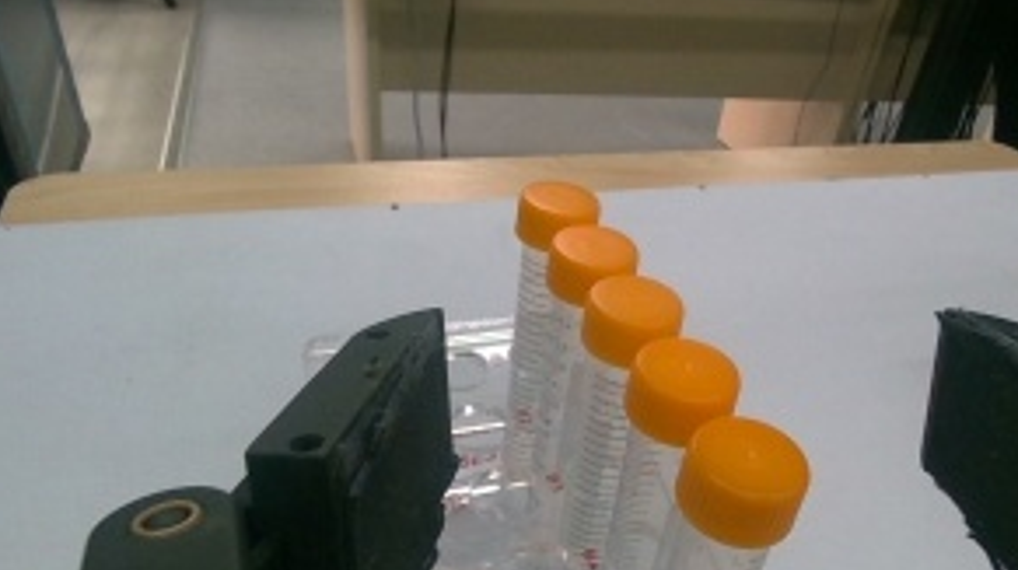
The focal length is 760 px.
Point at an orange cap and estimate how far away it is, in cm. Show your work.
Pixel: (743, 473)
Endpoints: (682, 462), (799, 501)
Apparent span = √((799 − 682)² + (501 − 462)²) = 123 px
True span ≈ 1.9 cm
Distance = focal length × true span / apparent span = 760 × 1.9 / 123 = 11.7 cm
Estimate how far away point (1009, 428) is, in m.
0.088
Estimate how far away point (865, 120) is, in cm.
186.1
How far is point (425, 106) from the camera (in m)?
1.644
